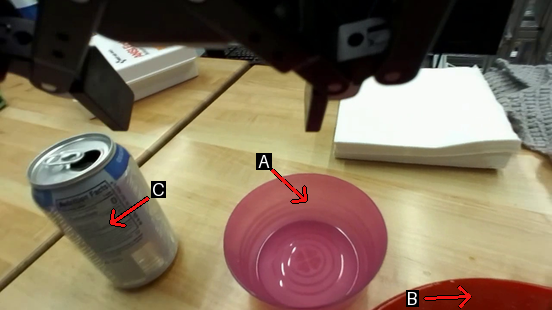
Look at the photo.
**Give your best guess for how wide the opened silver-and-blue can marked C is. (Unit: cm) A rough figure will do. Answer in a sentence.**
For the opened silver-and-blue can marked C, the width is 7 centimeters.

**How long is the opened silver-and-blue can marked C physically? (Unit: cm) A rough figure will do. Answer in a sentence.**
Judging from the image, the opened silver-and-blue can marked C is about 13 centimeters long.

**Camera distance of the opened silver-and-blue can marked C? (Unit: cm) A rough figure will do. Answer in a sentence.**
From the viewpoint of this photo, the opened silver-and-blue can marked C is 21 centimeters away.

